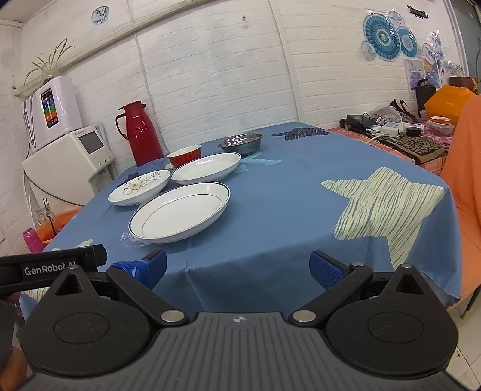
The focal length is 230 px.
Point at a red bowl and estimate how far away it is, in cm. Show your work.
Position in the image: (184, 156)
Endpoints: (170, 161), (200, 148)
Span in pixels = sqrt((200 - 170)^2 + (161 - 148)^2) = 33 px
True span ≈ 9.6 cm
Depth = focal length * true span / span in pixels = 230 * 9.6 / 33 = 66.9 cm
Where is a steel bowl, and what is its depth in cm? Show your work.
Position in the image: (244, 144)
Endpoints: (222, 149), (260, 142)
Span in pixels = sqrt((260 - 222)^2 + (149 - 142)^2) = 39 px
True span ≈ 11.1 cm
Depth = focal length * true span / span in pixels = 230 * 11.1 / 39 = 65.5 cm
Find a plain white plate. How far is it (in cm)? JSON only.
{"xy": [184, 210], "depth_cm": 38.9}
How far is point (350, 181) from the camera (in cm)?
36.4
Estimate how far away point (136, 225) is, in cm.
35.4
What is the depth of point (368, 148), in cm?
48.3
